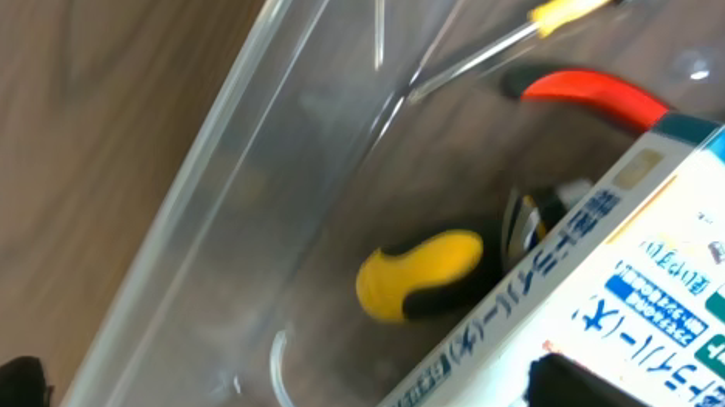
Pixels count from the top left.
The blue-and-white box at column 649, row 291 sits nine centimetres from the gripper's fingertips.
